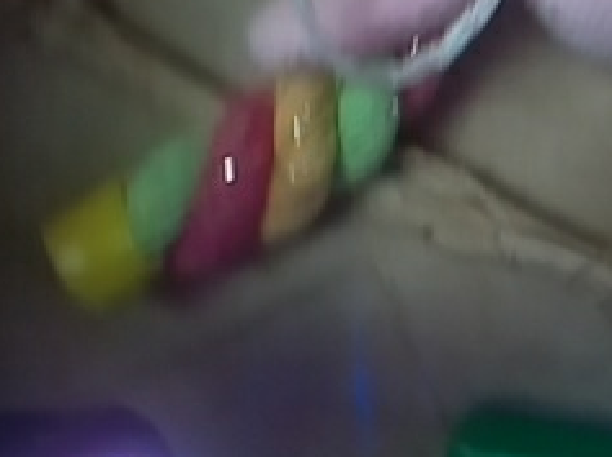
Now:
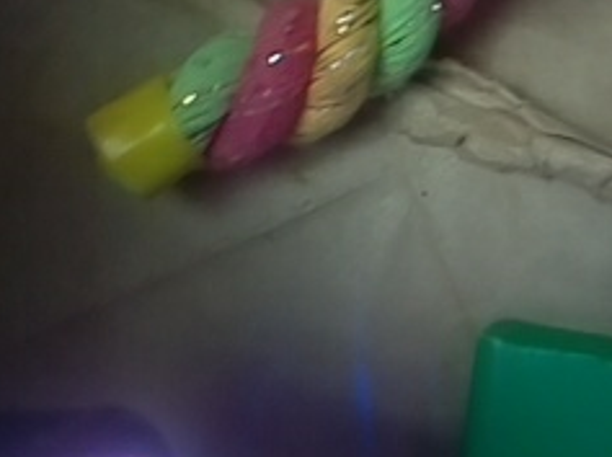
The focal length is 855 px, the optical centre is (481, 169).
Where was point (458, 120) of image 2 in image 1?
[424, 210]
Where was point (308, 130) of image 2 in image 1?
[269, 236]
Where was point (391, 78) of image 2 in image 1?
[352, 179]
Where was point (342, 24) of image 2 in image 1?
[297, 133]
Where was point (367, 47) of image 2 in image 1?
[325, 155]
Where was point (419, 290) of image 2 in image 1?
[391, 379]
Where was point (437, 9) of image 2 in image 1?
[395, 113]
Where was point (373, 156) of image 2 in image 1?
[340, 243]
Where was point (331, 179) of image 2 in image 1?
[298, 268]
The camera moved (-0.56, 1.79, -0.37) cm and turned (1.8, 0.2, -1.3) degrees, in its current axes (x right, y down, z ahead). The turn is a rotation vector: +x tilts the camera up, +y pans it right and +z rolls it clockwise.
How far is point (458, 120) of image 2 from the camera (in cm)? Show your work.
Match in image 1: (424, 210)
Lens distortion: small
Corrected for the turn = (424, 210) rotated by (-1.8, -0.2, 1.3) degrees = (420, 236)
Shift in y = 236 - 120 = 116 px
Pixels from centre = 236 - 169 = 67 px
Depth = (focal length × move down - pixels from centre × move ahead) / shift = (855 × 1.79 - 67 × (-0.37)) / 116 = (1530.45 - (-24.79)) / 116 = 1555.24 / 116 = 13.4 cm
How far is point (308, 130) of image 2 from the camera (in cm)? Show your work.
Match in image 1: (269, 236)
Lens distortion: small
Corrected for the turn = (269, 236) rotated by (-1.8, -0.2, 1.3) degrees = (263, 258)
Shift in y = 258 - 130 = 128 px
Pixels from centre = 258 - 169 = 89 px
Depth = (focal length × move down - pixels from centre × move ahead) / shift = (855 × 1.79 - 89 × (-0.37)) / 128 = (1530.45 - (-32.93)) / 128 = 1563.38 / 128 = 12.2 cm
